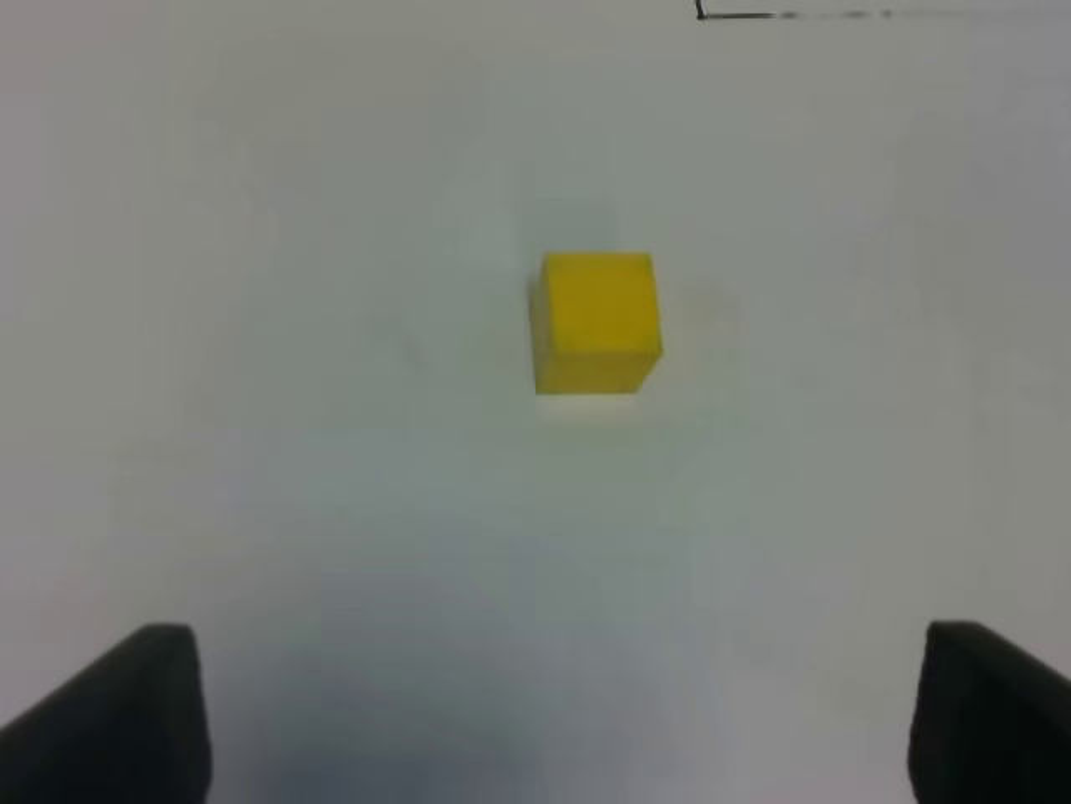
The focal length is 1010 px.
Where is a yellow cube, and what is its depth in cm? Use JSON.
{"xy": [596, 335], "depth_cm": 32.6}
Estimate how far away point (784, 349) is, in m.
0.375
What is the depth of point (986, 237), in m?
0.402
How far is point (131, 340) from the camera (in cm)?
35.3
